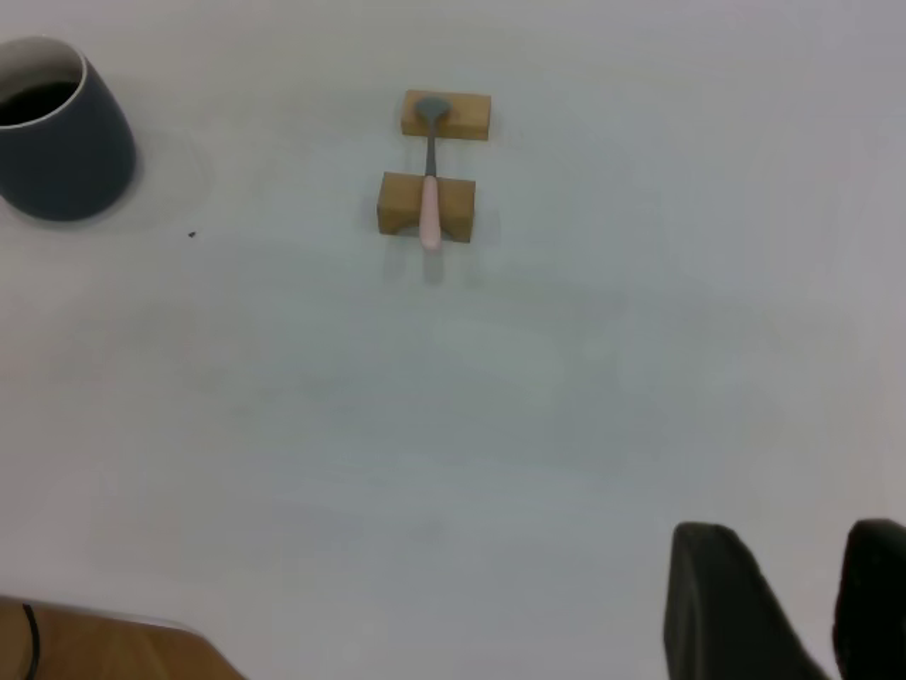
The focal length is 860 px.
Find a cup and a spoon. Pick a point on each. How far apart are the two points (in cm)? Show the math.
Cup: pixel (64, 156), depth ≈ 44.1 cm
Spoon: pixel (429, 200), depth ≈ 46.2 cm
Gap in the image plane ≈ 18.6 cm
Depth gap = 46.2 - 44.1 = 2.1 cm
Total distance = √(gap in the image plane² + depth gap²) = √(18.6² + 2.1²) = 18.7 cm
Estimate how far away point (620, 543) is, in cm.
40.1
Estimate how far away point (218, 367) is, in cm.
44.1
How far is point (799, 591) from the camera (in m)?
0.39
